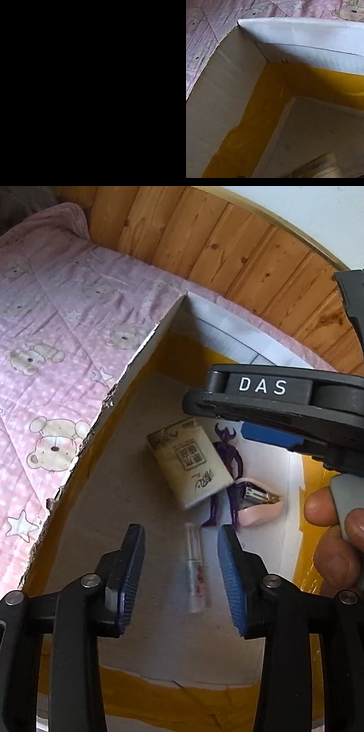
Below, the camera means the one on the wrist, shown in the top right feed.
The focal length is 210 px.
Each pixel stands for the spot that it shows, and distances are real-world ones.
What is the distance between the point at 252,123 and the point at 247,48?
65 mm

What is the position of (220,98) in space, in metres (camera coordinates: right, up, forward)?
(-0.038, -0.006, 0.143)

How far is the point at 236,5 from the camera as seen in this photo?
40.0 cm

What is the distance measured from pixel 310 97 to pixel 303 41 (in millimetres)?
90

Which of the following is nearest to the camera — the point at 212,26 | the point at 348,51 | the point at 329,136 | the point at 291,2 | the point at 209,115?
the point at 348,51

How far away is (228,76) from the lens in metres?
0.145

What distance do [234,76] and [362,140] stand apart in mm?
126

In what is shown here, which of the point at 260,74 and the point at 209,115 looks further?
the point at 260,74

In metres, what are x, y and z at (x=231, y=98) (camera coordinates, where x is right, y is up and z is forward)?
(-0.032, -0.007, 0.152)

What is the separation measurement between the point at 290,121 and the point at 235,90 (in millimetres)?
86

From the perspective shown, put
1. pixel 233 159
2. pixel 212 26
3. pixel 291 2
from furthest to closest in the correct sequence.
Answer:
pixel 212 26 > pixel 291 2 > pixel 233 159

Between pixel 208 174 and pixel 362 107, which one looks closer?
pixel 208 174

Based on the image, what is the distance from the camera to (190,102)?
123 millimetres

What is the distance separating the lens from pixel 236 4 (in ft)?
1.312

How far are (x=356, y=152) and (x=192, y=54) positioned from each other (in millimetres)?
340

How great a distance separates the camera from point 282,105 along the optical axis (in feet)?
0.685

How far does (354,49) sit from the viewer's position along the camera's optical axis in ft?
0.362

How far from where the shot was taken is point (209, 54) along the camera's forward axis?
0.352m

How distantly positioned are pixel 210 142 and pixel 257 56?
7.3cm

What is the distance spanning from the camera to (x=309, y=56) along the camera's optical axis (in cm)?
13.9

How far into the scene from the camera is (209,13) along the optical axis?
0.432 m

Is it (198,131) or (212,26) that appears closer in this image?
(198,131)

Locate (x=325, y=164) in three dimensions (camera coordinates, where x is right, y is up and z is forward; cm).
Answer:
(4.0, -6.1, 15.6)
